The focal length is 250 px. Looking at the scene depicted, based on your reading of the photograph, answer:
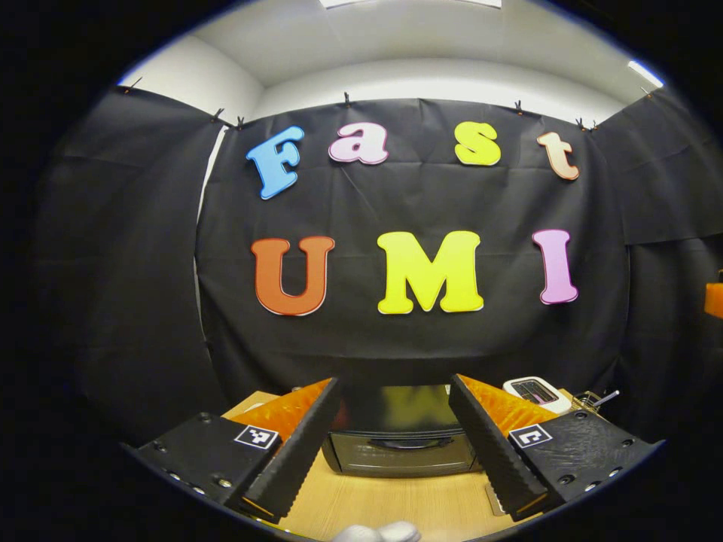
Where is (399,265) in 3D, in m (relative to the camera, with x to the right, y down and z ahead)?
(0.116, -0.020, 0.731)

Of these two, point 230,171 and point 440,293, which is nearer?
point 440,293

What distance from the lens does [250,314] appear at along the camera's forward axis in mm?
748

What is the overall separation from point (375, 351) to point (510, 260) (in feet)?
1.777

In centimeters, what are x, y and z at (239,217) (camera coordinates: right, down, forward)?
(-45.4, -22.2, 78.5)

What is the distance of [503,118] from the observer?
2.324ft

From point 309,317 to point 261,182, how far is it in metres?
0.589

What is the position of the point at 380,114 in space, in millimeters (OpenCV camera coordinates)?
(47, -735, 791)

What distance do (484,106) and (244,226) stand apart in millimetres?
1152

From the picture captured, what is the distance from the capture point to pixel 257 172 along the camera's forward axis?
809mm

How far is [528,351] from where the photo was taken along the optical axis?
59.9 cm

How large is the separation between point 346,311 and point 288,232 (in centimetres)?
35.5

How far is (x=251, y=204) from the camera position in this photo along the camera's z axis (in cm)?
79.5

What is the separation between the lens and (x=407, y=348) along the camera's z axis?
670 millimetres

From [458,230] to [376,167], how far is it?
0.382m

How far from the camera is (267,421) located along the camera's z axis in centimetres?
8.5

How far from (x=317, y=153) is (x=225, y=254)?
0.535 meters

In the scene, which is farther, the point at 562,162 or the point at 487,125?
the point at 487,125

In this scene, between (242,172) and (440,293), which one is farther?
(242,172)

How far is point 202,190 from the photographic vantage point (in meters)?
0.765

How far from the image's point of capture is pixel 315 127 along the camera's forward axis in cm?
82.5
